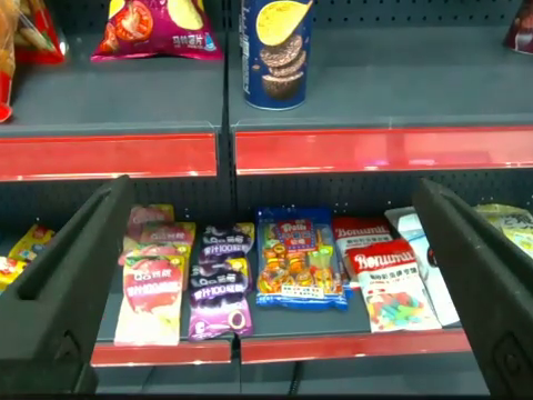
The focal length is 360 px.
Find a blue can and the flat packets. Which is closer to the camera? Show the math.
Blue can: at (274, 56), depth ≈ 32.8 cm
Flat packets: at (299, 261), depth ≈ 68.9 cm
Compare the depths: 32.8 < 68.9
Answer: blue can
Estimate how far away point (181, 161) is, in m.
0.339
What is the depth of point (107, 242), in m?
0.101
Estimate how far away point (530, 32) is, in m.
0.472
